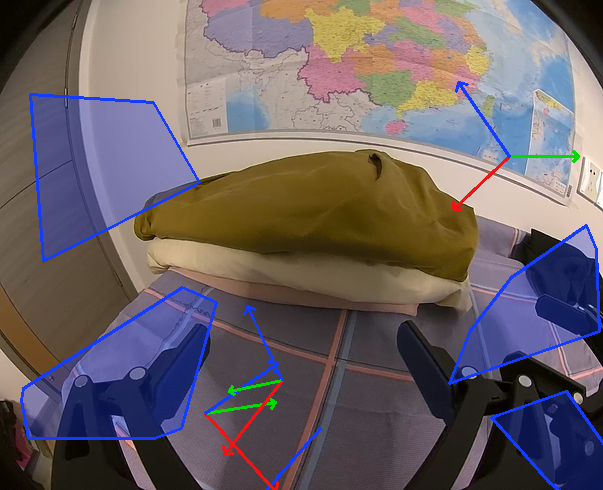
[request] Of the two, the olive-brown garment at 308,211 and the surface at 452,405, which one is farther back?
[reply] The olive-brown garment at 308,211
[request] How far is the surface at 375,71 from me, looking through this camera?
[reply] 12.1 inches
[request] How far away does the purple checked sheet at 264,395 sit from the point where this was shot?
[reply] 7.0 inches
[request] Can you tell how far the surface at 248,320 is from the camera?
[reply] 9.5 inches
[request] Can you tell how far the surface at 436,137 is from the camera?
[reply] 13.0 inches
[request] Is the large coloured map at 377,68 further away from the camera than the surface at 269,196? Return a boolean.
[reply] True
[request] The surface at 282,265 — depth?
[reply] 8.9 inches
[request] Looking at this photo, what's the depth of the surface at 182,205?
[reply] 12.1 inches
